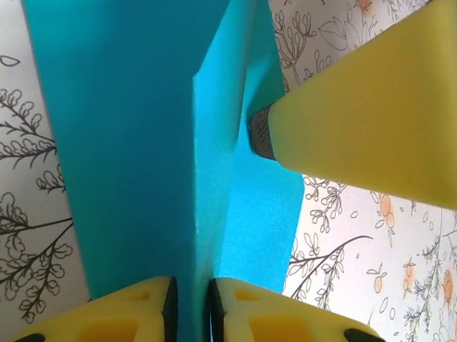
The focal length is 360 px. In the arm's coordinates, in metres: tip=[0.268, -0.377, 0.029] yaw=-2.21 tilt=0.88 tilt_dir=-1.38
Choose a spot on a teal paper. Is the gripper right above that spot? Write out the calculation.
Teal paper: at (152, 35)
Going straight down, the gripper lands at: (194, 293)
Error right in the picture: about -0.014 m
Error up in the picture: about 0.067 m
Picture right, in the arm's axes = (cos(yaw), sin(yaw)) = (cos(-2.21), sin(-2.21)) = (-0.597, -0.803)
Picture up, in the arm's axes = (-sin(yaw), cos(yaw)) = (0.803, -0.597)
Move = error right * picture right + error up * picture up = -0.014 * (-0.597, -0.803) + 0.067 * (0.803, -0.597) = (0.062, -0.029) m
New position = tip + move = (0.268, -0.377) + (0.062, -0.029) = (0.330, -0.406) m
Distance to move = sqrt(0.062^2 + (-0.029)^2) = 0.068 m
Lined up (within 0.02 m)? 0.068 >= 0.02, so no
